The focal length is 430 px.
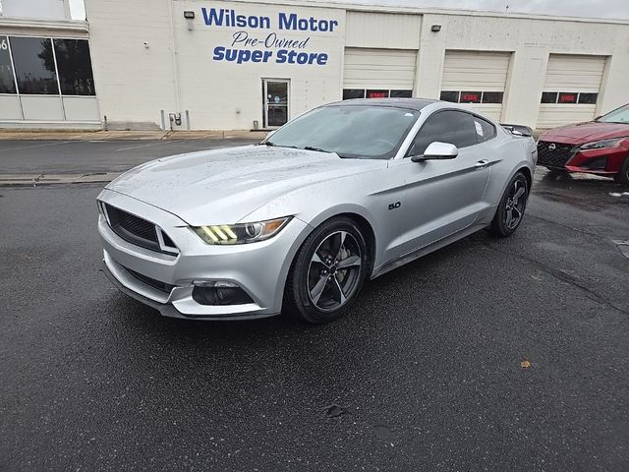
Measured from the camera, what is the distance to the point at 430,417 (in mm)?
2152

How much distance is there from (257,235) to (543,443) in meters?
1.76

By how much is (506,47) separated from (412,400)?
2191cm

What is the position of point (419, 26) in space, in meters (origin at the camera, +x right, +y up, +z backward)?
(4.70, 9.43, -19.14)

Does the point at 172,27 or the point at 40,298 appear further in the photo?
the point at 172,27

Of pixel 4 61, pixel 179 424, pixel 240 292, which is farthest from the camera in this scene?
pixel 4 61

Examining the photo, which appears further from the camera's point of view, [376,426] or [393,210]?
[393,210]

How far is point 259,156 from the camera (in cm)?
349

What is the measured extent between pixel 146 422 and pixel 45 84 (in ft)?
64.3

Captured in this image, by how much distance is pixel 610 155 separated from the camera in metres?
7.54

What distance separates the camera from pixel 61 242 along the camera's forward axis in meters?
4.56

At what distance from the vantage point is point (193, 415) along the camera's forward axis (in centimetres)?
214

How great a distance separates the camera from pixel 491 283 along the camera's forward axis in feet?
12.3

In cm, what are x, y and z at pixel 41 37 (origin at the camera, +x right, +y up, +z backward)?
(-1072, 778, -1675)

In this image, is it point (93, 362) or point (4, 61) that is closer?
point (93, 362)

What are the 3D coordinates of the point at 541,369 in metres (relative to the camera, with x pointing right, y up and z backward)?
(1.36, -0.80, -2.55)

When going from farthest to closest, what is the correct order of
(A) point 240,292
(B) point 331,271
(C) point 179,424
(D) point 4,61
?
(D) point 4,61 → (B) point 331,271 → (A) point 240,292 → (C) point 179,424

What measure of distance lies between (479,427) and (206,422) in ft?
4.39

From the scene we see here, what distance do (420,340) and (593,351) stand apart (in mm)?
1096

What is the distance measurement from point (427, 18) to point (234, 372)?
2034cm

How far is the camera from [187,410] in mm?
2172

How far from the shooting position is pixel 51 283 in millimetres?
3549

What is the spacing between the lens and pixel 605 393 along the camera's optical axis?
7.71 ft
